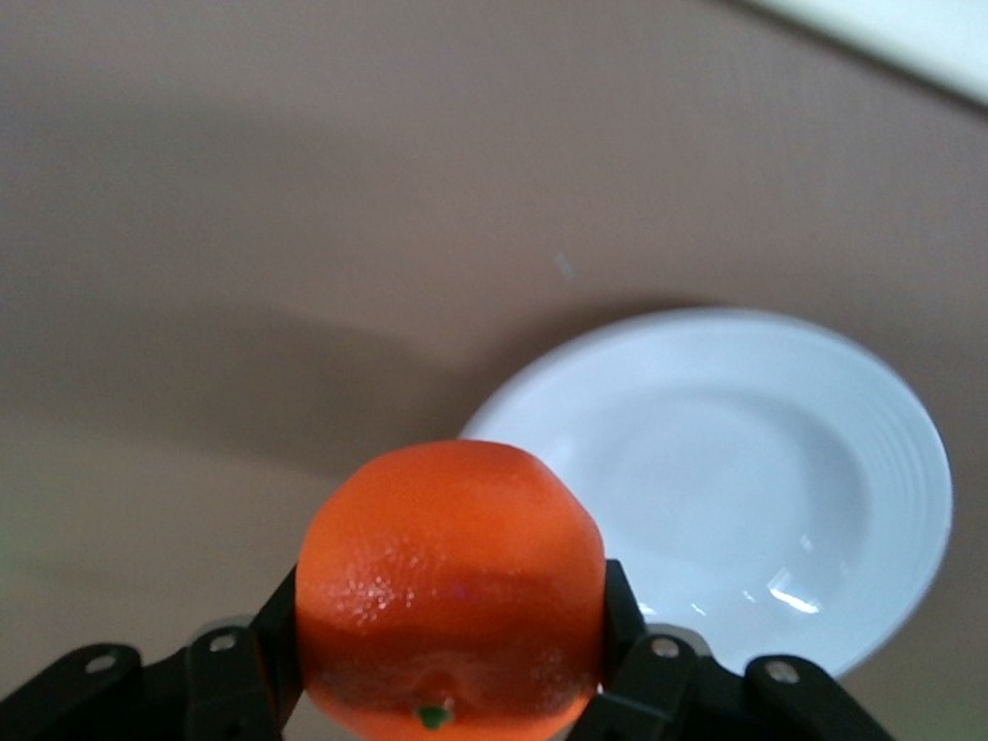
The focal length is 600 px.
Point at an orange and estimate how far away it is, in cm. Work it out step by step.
Position in the image: (451, 571)
Opposite edges: (297, 590), (602, 590)
Apparent size = 602 − 297 = 305 px
Real size ≈ 6.5 cm
Distance = focal length × real size ÷ apparent size = 600 × 6.5 ÷ 305 = 12.8 cm
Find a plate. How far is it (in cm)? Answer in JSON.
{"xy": [760, 470], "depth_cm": 25.7}
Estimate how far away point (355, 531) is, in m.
0.12
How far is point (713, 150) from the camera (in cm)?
21.8
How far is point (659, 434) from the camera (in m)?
0.25
